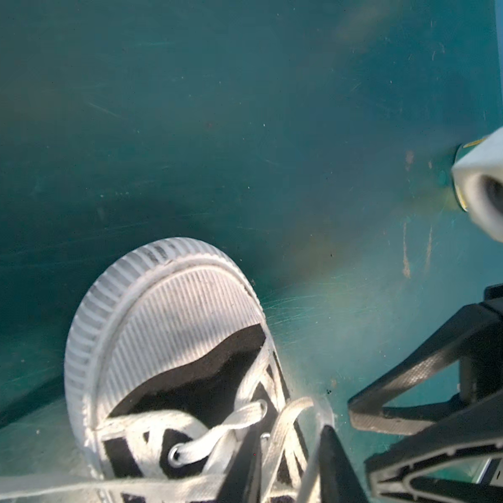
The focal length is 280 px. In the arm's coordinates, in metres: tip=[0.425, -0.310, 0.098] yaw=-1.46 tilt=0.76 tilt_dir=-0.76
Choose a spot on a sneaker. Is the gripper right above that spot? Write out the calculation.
Sneaker: pixel (174, 378)
Going straight down, the gripper lands at: (234, 395)
Offset right in the image ≈ -0.026 m
Offset up in the image ≈ 0.012 m
Image right, in the arm's axes = (cos(yaw), sin(yaw)) = (cos(-1.46), sin(-1.46)) = (0.111, -0.994)
Image up, in the arm's axes = (-sin(yaw), cos(yaw)) = (0.994, 0.111)
Move = offset right × image right + offset up × image up = -0.026 × (0.111, -0.994) + 0.012 × (0.994, 0.111) = (0.009, 0.027) m
New position = tip + move = (0.425, -0.310) + (0.009, 0.027) = (0.434, -0.283) m
Length of the move = √(0.009² + 0.027²) = 0.028 m
Lined up (within 0.02 m)? 0.028 ≥ 0.02, so no
